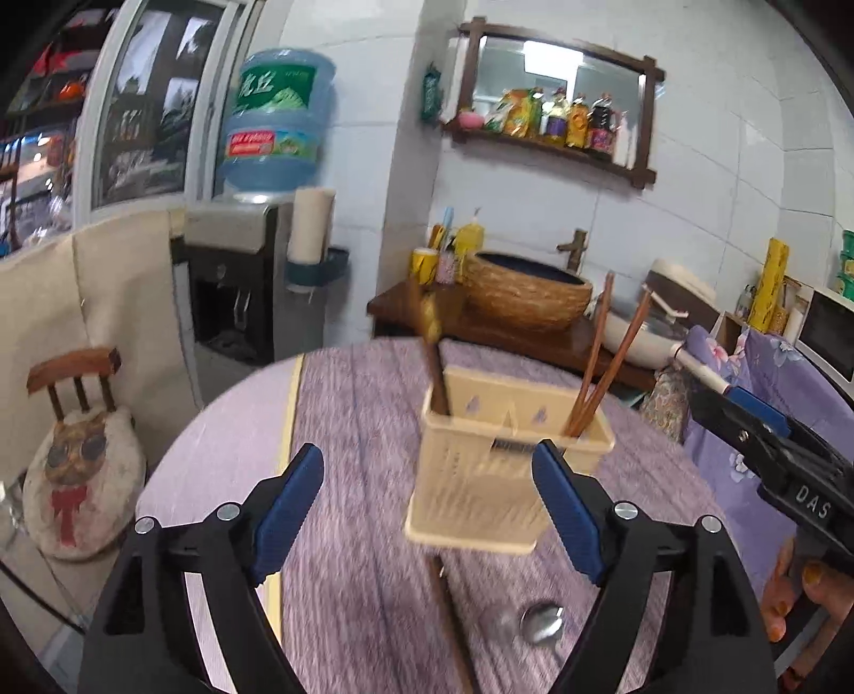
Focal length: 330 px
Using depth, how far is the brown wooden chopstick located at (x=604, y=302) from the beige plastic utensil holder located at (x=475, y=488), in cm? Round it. 19
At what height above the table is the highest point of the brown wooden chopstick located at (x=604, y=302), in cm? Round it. 25
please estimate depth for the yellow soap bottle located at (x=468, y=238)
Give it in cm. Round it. 107
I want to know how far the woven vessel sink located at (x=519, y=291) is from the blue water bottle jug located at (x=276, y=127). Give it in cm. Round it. 70
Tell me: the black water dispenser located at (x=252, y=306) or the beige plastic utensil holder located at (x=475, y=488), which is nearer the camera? beige plastic utensil holder
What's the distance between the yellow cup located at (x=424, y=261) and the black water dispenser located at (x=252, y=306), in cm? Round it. 57
